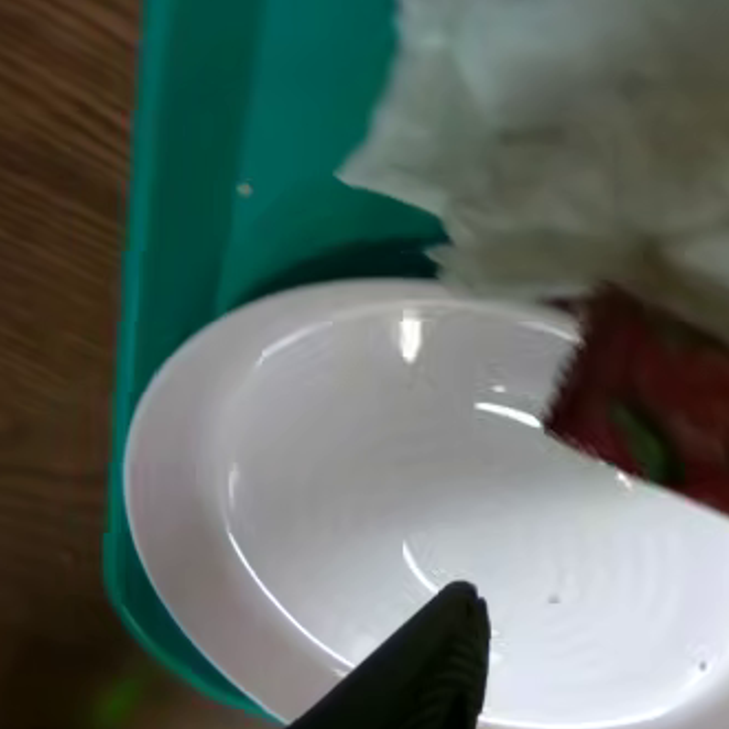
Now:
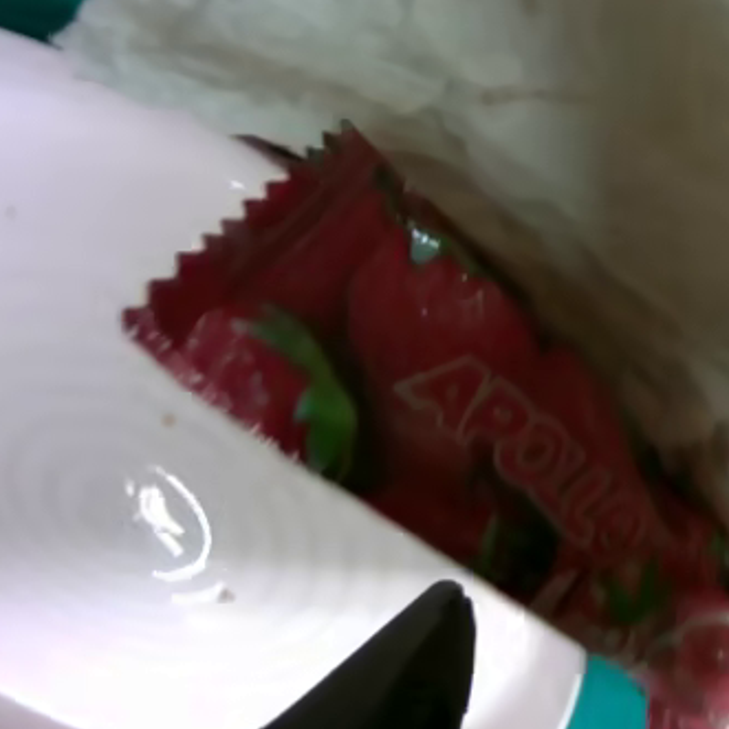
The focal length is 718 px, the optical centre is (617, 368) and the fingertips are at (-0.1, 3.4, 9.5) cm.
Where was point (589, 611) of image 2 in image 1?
out of view
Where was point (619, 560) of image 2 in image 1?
out of view
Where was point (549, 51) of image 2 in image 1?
[706, 195]
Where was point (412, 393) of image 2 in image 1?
[687, 426]
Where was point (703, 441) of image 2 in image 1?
out of view
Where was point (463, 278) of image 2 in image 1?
[691, 346]
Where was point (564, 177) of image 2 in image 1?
out of view
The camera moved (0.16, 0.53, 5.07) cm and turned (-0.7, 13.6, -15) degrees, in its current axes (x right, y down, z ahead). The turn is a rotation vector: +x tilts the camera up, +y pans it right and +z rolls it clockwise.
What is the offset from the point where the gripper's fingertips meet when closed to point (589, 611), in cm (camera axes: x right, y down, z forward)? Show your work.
In image 1: out of view, so can't triangulate
Estimated depth ≈ 8.7 cm
Right of the camera = (x − centre x) × depth ÷ focal length = (589 − 617) × 8.7 ÷ 718 = -0.3 cm
Down from the camera = (y − centre y) × depth ÷ focal length = (611 − 368) × 8.7 ÷ 718 = 2.9 cm
From the fingertips = (right, down, depth) − fingertips = (-0.3, 2.9, 8.7) − (-0.1, 3.4, 9.5) = (-0.2, -0.5, -0.8) cm
Would closing now pinch that exact spot? yes
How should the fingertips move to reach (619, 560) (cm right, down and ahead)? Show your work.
In image 1: out of view, so can't triangulate
Estimated depth ≈ 8.7 cm
Right of the camera = (x − centre x) × depth ÷ focal length = (619 − 617) × 8.7 ÷ 718 = 0.0 cm
Down from the camera = (y − centre y) × depth ÷ focal length = (560 − 368) × 8.7 ÷ 718 = 2.3 cm
From the fingertips = (right, down, depth) − fingertips = (0.0, 2.3, 8.7) − (-0.1, 3.4, 9.5) = (0.1, -1.1, -0.8) cm
Would closing now pinch that exact spot? maybe
